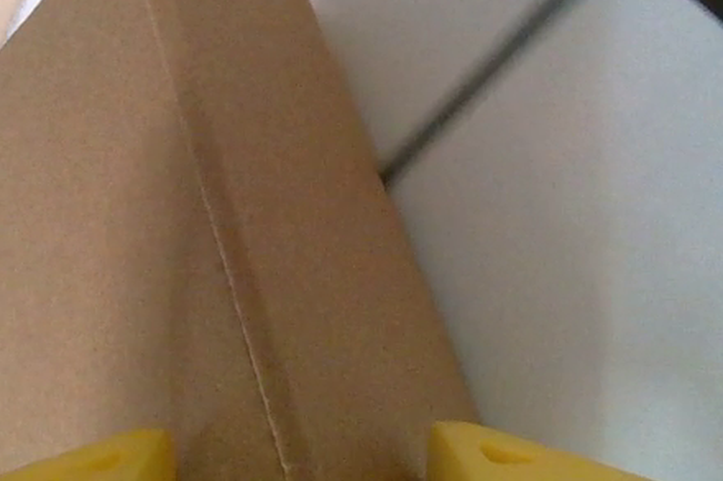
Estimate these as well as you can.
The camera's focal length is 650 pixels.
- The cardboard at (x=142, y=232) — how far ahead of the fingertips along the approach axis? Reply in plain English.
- Ignoring sideways offset, the cardboard at (x=142, y=232) is ahead of the fingertips along the gripper's pointing direction by 24 mm.
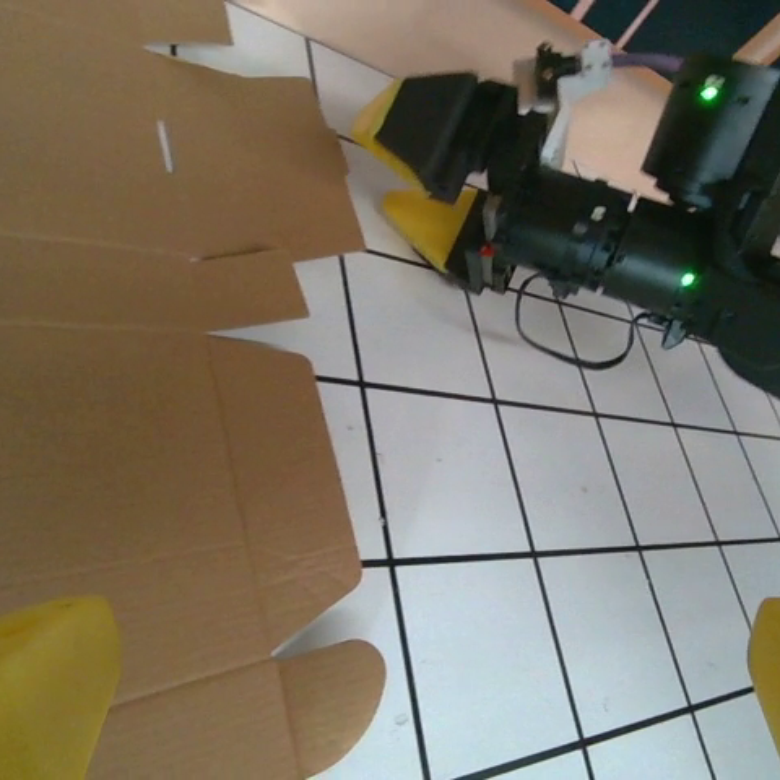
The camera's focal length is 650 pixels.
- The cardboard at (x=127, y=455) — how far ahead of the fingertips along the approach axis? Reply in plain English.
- Ignoring sideways offset, the cardboard at (x=127, y=455) is ahead of the fingertips along the gripper's pointing direction by 160 mm.
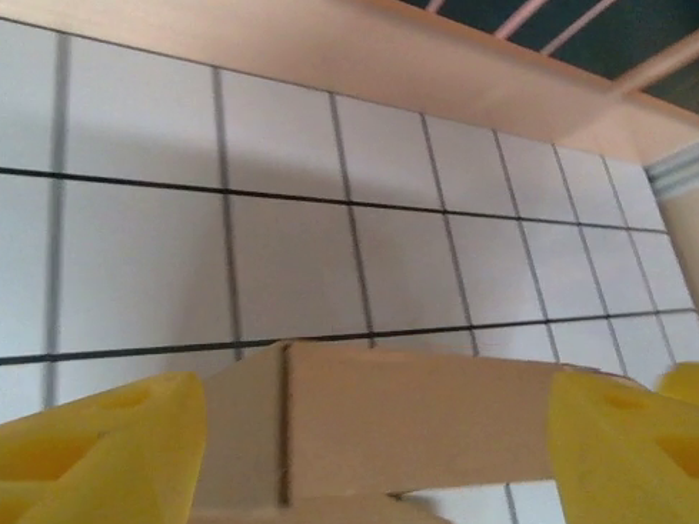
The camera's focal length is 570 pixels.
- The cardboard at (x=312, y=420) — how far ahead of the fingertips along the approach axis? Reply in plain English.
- Ignoring sideways offset, the cardboard at (x=312, y=420) is ahead of the fingertips along the gripper's pointing direction by 64 mm.
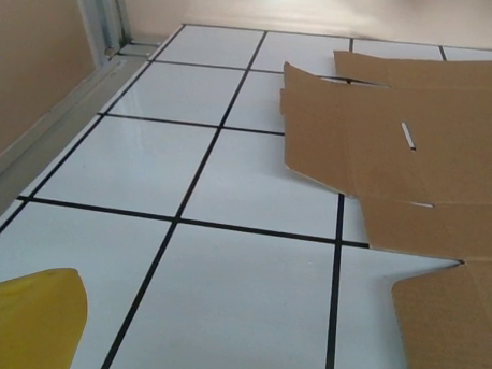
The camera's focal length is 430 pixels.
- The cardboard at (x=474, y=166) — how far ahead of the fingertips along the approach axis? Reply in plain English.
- Ignoring sideways offset, the cardboard at (x=474, y=166) is ahead of the fingertips along the gripper's pointing direction by 199 mm.
